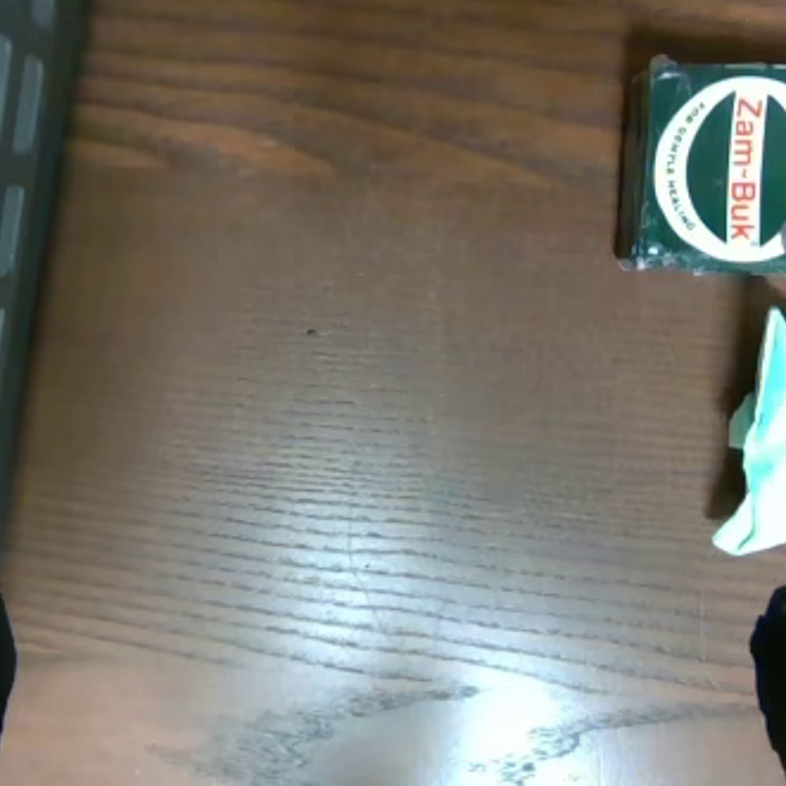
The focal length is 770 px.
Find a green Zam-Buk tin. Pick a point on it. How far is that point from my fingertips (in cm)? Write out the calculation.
Where the fingertips would meet: at (367, 633), depth ≈ 9.5 cm
Green Zam-Buk tin: at (737, 143), depth ≈ 23.1 cm
Ahead = object depth − fingertip depth = 23.1 − 9.5 = 13.6 cm
Right of the fingertips ≈ 11.0 cm
Down from the fingertips ≈ -9.9 cm
Total distance = √(ahead² + right² + down²) = √(13.6² + 11.0² + (-9.9)²) = 20.1 cm
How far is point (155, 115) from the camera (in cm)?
26.6
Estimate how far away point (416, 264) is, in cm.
26.6
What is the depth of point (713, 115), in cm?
23.1
